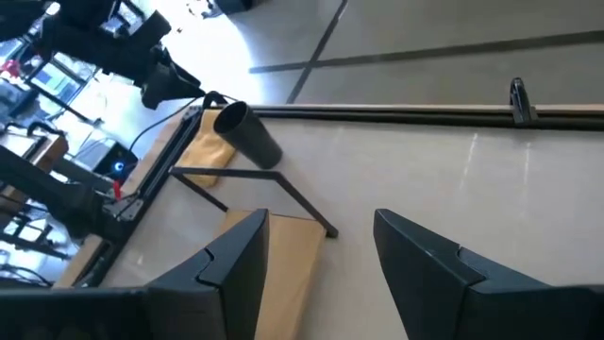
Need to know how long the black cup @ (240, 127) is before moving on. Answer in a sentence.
That's around 14.7 cm.

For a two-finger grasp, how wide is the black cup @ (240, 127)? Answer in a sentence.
My estimate is 6.4 cm.

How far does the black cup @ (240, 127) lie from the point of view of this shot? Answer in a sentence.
I'd estimate 51.9 cm.

